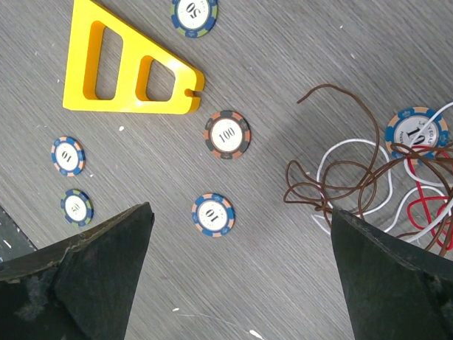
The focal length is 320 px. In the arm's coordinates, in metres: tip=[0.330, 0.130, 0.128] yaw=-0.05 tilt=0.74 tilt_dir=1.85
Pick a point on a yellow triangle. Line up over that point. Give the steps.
Yellow triangle: pixel (93, 18)
Spot straight below the gripper: (282, 172)
Error right in the image: about -0.157 m
Error up in the image: about 0.124 m
Image right, in the arm's axes = (cos(yaw), sin(yaw)) = (cos(-0.05), sin(-0.05)) = (0.999, -0.050)
Image up, in the arm's axes = (-sin(yaw), cos(yaw)) = (0.050, 0.999)
Move = error right * image right + error up * image up = -0.157 * (0.999, -0.050) + 0.124 * (0.050, 0.999) = (-0.151, 0.132) m
Target = tip + move = (0.330, 0.130) + (-0.151, 0.132) = (0.179, 0.262) m
Distance to move = sqrt((-0.151)^2 + 0.132^2) = 0.201 m
Lined up before the move (within 0.02 m)? 0.201 >= 0.02, so no
